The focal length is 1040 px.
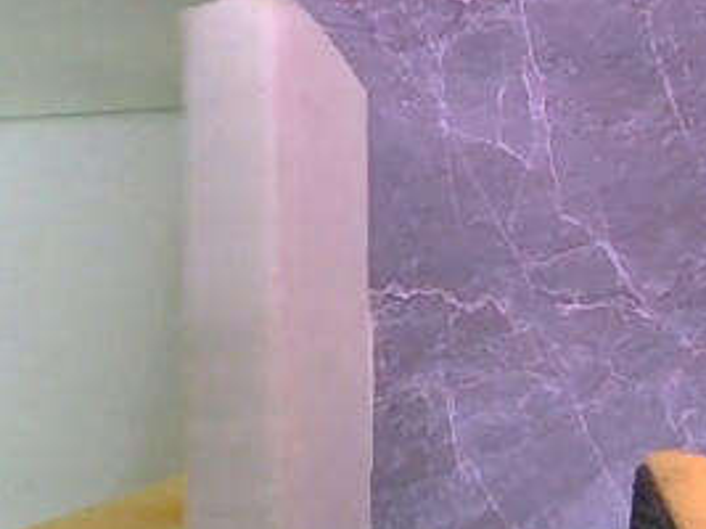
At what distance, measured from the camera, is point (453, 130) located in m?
0.17

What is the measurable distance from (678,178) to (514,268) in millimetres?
33

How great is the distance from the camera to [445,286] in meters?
0.17

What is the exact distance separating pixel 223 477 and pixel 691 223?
13.0 cm

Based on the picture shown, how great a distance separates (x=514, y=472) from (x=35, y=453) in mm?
70

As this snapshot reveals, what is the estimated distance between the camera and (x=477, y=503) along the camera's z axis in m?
0.17

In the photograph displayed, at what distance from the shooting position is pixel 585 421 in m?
0.17

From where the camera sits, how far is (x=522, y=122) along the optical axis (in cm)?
16.8

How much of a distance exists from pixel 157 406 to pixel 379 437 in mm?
34

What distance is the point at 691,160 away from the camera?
0.17 metres

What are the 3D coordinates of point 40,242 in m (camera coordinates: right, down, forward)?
(-0.043, -0.004, 0.150)

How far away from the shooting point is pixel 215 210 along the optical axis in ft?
0.20

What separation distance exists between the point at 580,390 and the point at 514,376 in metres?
0.01

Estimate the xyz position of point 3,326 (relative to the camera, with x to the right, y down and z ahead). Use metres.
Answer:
(-0.047, 0.008, 0.150)

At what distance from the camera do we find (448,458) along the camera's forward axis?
16.5 centimetres

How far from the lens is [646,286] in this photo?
17.1 centimetres

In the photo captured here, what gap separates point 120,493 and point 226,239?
0.328 feet

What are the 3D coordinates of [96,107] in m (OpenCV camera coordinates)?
(-0.035, -0.022, 0.147)
